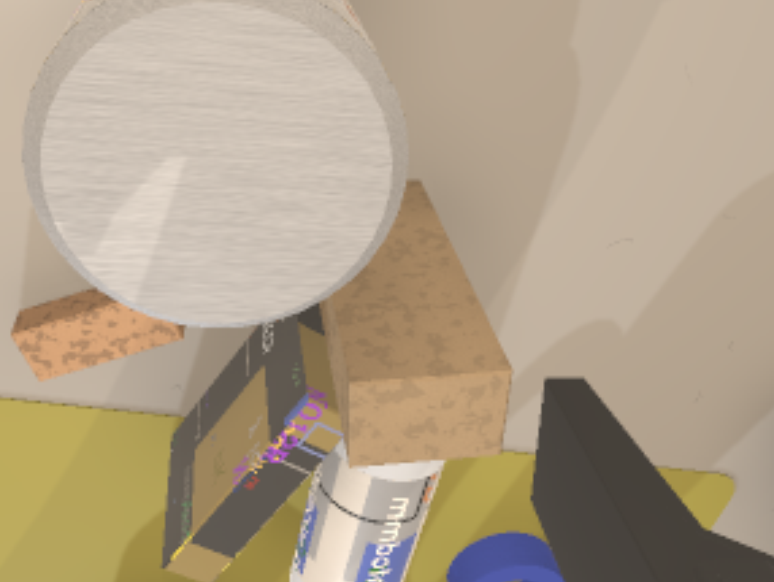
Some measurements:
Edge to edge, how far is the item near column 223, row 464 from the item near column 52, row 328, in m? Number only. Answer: 0.025
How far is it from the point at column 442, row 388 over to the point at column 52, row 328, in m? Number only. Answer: 0.149
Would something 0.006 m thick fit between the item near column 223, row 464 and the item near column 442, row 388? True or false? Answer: true
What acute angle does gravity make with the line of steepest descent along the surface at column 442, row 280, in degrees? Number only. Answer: 0
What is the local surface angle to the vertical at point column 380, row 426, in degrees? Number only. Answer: 90
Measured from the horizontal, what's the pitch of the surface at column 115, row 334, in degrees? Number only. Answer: 0
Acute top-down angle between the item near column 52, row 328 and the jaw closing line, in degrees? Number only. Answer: 16
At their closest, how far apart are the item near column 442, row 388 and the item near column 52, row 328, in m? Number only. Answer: 0.051
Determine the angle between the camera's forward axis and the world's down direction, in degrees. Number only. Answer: 34
